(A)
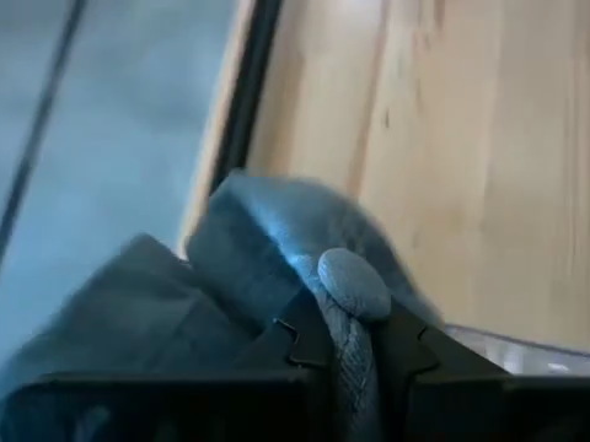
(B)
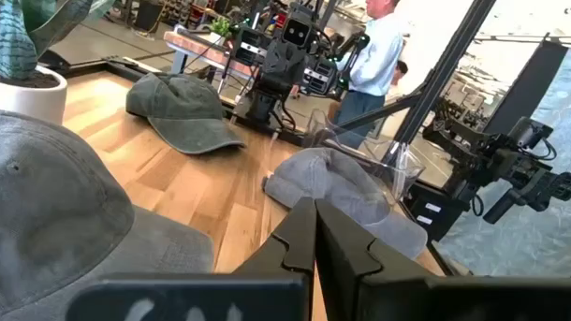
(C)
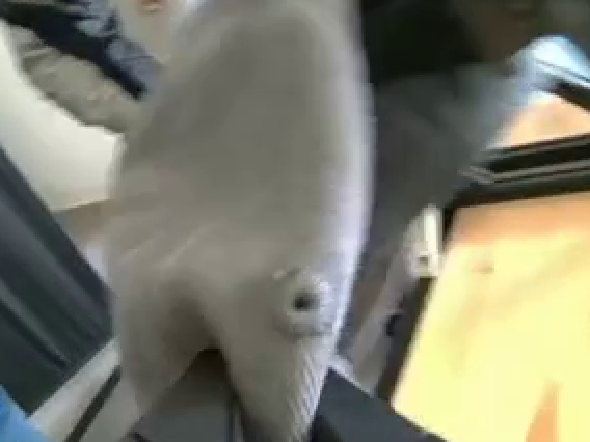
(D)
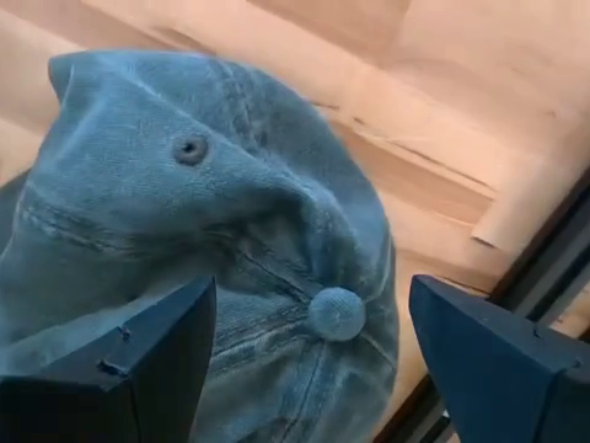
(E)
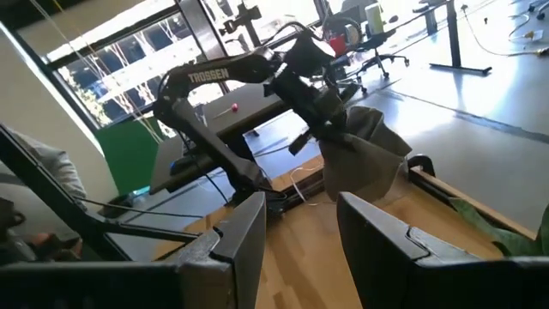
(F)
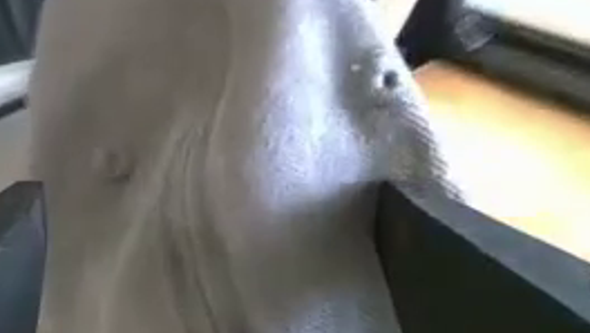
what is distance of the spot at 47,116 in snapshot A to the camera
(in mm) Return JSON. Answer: {"result_mm": 1639}
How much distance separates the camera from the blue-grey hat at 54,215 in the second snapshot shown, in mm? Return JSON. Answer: {"result_mm": 203}
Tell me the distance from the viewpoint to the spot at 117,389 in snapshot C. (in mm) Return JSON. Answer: {"result_mm": 2248}
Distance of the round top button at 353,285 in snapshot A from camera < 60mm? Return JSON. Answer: {"result": false}
